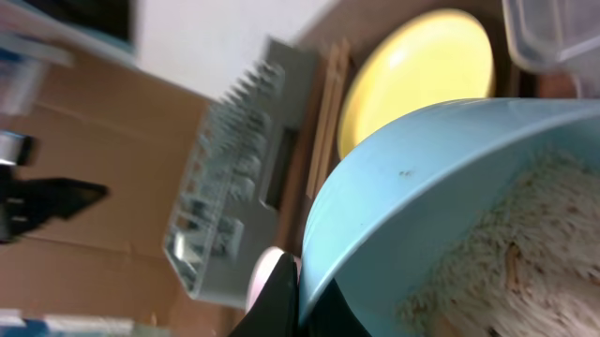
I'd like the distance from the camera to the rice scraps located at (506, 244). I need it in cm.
Looks like 13.3 centimetres.
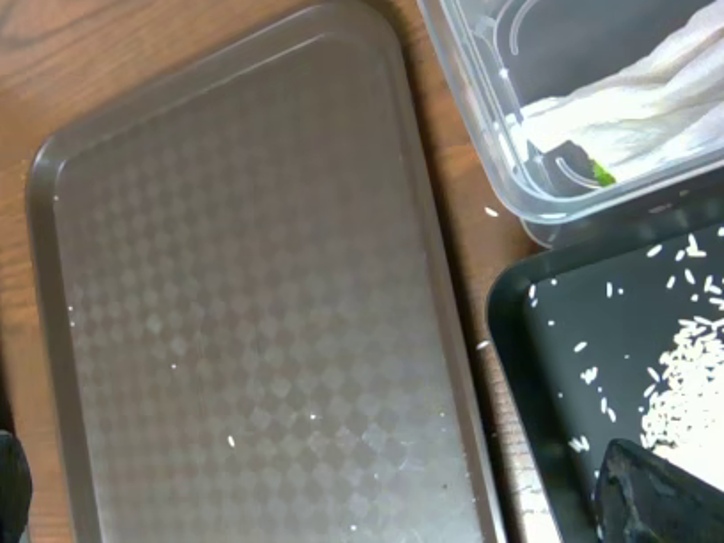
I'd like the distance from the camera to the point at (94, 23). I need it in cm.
Looks like 39.9 centimetres.
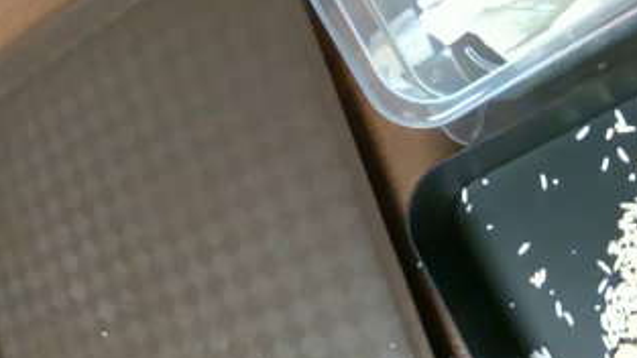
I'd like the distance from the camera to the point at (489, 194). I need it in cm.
Looks like 28.3 centimetres.
